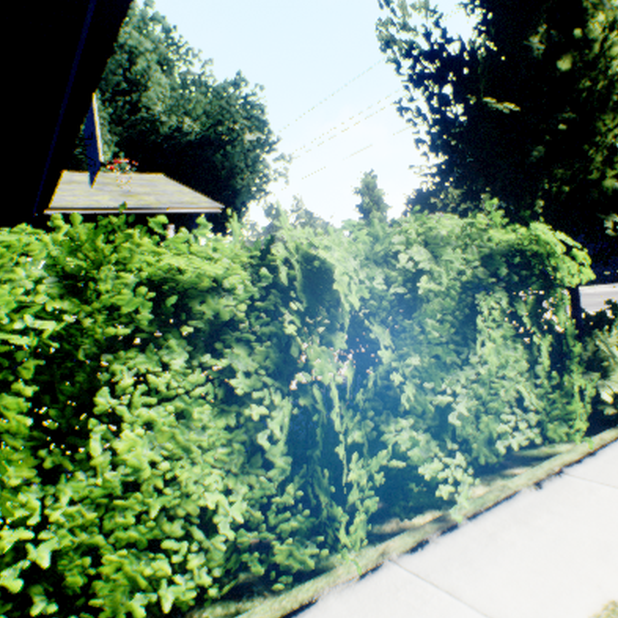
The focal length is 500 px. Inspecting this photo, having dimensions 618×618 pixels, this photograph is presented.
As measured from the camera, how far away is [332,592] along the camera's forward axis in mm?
2986

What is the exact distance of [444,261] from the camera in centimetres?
384

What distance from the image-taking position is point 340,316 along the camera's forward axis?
3348 mm

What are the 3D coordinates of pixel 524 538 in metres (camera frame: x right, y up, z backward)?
(1.40, -1.48, -3.17)

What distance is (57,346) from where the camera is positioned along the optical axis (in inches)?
100

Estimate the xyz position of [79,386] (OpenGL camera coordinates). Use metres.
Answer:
(-1.11, -0.37, -2.66)

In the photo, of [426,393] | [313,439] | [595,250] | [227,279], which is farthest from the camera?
[595,250]

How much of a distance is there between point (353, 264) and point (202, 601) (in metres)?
2.33

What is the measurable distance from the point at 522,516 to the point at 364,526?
1142 mm

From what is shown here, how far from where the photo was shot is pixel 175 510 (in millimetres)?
2824

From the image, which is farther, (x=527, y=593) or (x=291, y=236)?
(x=291, y=236)

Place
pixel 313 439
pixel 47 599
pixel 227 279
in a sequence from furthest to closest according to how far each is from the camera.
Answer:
pixel 313 439 → pixel 227 279 → pixel 47 599

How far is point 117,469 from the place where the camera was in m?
2.57

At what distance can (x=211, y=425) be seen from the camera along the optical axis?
9.21 ft

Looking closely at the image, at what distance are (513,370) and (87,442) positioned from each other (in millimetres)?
3077

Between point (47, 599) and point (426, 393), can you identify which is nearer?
point (47, 599)

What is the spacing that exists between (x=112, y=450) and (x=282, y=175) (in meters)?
36.3

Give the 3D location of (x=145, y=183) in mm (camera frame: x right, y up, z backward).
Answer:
(-5372, 4266, -17532)

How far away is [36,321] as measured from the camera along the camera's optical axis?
2487 mm

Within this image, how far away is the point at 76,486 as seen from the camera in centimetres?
251

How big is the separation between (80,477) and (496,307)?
3.04m

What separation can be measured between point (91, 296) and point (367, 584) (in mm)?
2218

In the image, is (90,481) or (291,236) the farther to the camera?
(291,236)
